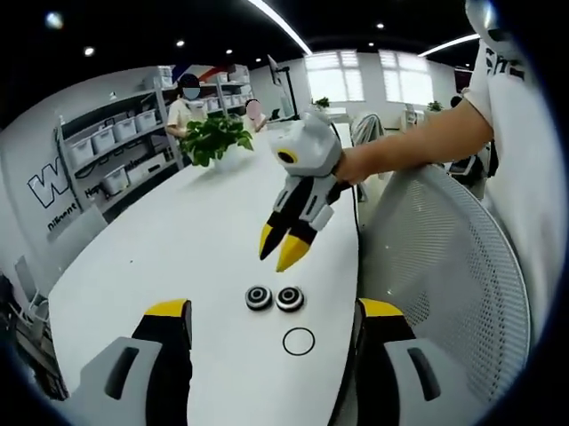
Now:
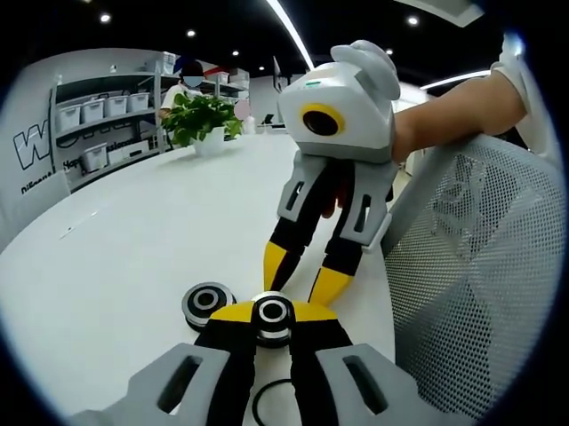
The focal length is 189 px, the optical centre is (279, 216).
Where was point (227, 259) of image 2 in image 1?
[262, 267]
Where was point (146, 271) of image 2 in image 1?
[214, 282]
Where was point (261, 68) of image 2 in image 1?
[258, 60]
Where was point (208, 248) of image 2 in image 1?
[250, 261]
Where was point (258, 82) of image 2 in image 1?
[258, 73]
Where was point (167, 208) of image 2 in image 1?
[212, 233]
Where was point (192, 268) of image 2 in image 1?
[243, 276]
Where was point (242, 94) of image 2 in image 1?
[244, 89]
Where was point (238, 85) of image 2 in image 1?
[239, 82]
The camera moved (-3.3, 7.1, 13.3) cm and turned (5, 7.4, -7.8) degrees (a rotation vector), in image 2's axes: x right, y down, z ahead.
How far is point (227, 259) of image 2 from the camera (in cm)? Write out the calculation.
Match in image 1: (262, 267)
Lens distortion: small
Corrected for the turn = (262, 267) rotated by (-5, -7.4, 7.8) degrees = (228, 282)
Parallax in y = 282 − 259 = 23 px
Pixels from centre = 282 − 216 = 66 px
Depth = (focal length × move down − pixels from centre × move ahead) ÷ parallax = (189 × 7.1 − 66 × 13.3) ÷ 23 = (1341.9 − 877.8) ÷ 23 = 464.1 ÷ 23 = 20.2 cm
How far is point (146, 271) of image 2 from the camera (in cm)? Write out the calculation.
Match in image 1: (214, 282)
Lens distortion: too large to triangulate
Depth by eye ≈ 16.7 cm
